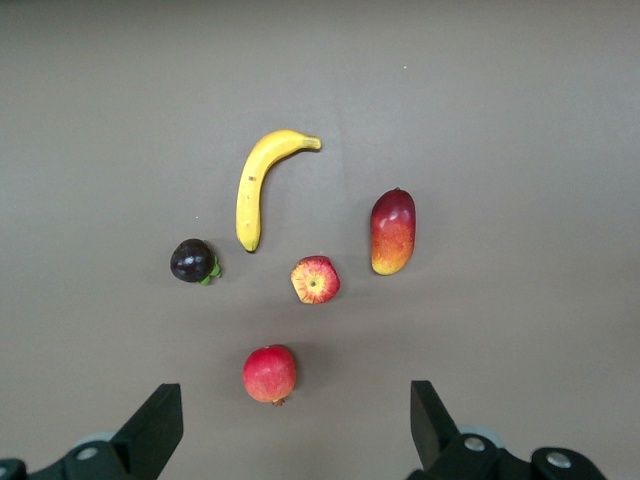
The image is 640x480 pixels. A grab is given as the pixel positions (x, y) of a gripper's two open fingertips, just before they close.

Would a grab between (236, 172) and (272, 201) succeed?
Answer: Yes

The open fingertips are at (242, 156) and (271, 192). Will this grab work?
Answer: Yes

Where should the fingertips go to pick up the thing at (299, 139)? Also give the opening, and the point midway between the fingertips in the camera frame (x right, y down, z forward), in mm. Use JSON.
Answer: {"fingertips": [[239, 166], [272, 187]], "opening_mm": 55, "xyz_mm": [-97, -97, 561]}

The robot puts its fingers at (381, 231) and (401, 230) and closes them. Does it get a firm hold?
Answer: No

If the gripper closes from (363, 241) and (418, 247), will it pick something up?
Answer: Yes

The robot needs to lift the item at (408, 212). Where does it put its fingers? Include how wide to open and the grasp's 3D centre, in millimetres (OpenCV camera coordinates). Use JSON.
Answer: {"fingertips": [[363, 231], [420, 231]], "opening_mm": 81, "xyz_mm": [98, -18, 553]}

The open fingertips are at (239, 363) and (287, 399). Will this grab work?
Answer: Yes

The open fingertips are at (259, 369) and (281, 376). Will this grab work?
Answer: No

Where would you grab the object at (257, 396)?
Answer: [[240, 363], [299, 382]]

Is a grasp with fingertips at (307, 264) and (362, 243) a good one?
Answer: No

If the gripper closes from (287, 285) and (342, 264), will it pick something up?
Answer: Yes

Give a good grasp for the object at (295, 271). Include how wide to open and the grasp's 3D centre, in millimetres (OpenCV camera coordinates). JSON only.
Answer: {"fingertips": [[284, 273], [346, 281]], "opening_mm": 88, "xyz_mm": [-11, 47, 552]}

